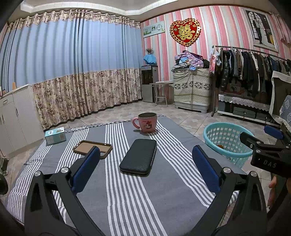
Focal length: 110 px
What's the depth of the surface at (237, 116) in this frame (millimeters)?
I'd say 1603 mm.
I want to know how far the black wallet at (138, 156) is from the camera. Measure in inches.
I'd estimate 11.7 in.
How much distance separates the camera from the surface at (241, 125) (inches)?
About 51.9 in from the camera.
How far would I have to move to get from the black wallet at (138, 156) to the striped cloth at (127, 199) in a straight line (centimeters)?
It comes to 13.2 cm.
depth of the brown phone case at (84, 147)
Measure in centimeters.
Roughly 36.0 cm from the viewpoint.
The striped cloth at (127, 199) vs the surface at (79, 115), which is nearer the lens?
That's the striped cloth at (127, 199).
